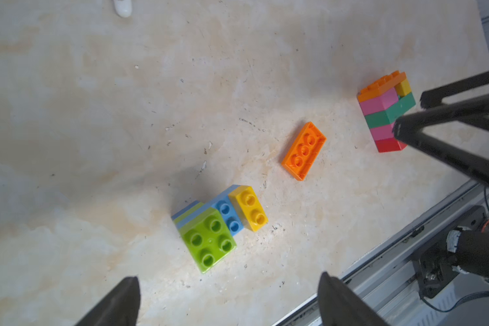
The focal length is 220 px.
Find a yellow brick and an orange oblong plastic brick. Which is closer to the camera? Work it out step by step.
Yellow brick: pixel (244, 198), depth ≈ 16.7 cm
Orange oblong plastic brick: pixel (302, 153), depth ≈ 27.2 cm
Depths: 16.7 < 27.2
Closer to the camera: yellow brick
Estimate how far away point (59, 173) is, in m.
0.192
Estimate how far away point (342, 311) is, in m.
0.071
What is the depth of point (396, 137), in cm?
16.1
